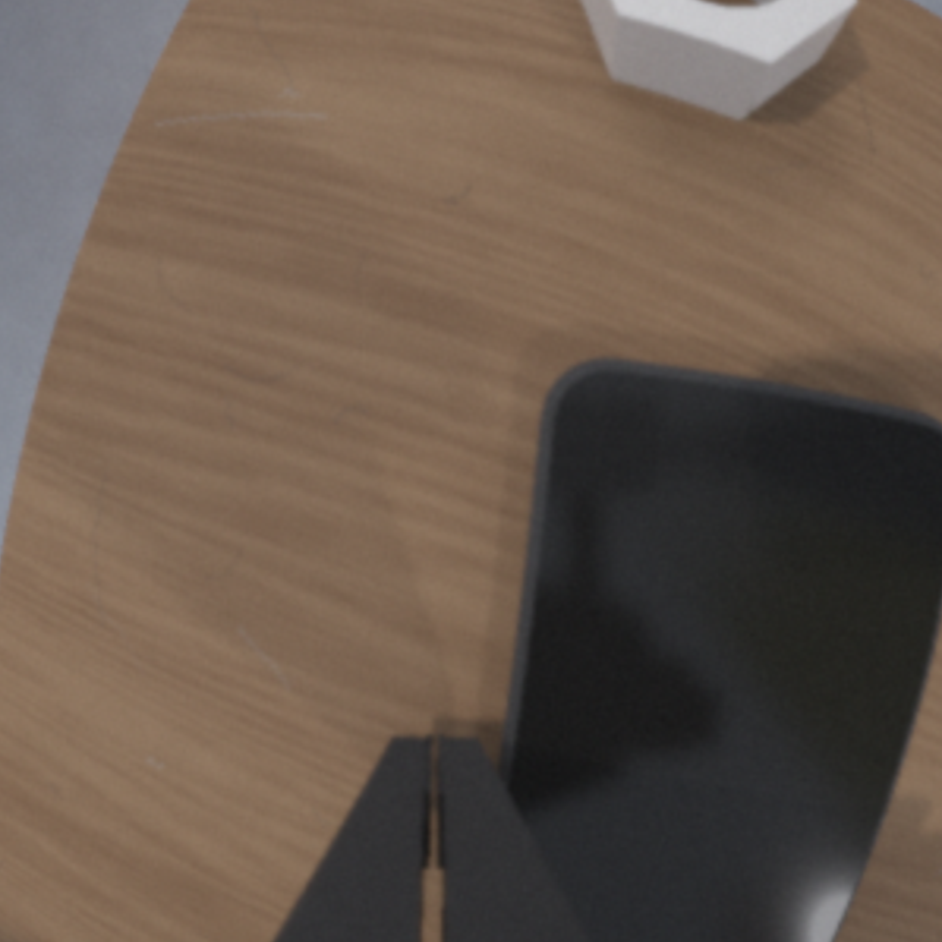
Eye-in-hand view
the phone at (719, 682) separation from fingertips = 4.8 cm
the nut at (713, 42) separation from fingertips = 12.0 cm
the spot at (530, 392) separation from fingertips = 6.3 cm
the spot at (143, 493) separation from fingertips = 7.2 cm
